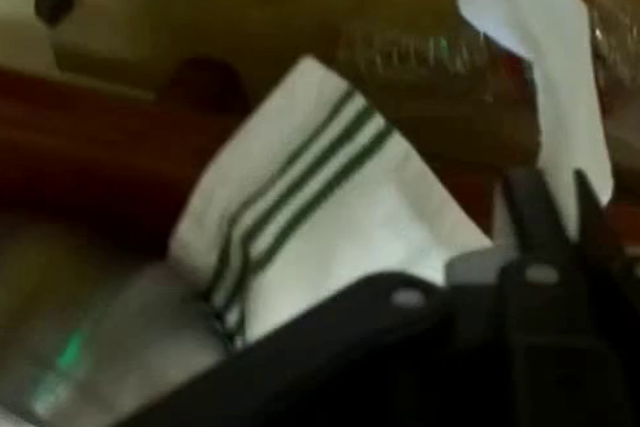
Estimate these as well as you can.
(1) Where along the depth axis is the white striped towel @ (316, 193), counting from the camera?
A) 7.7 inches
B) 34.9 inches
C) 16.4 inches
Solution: C
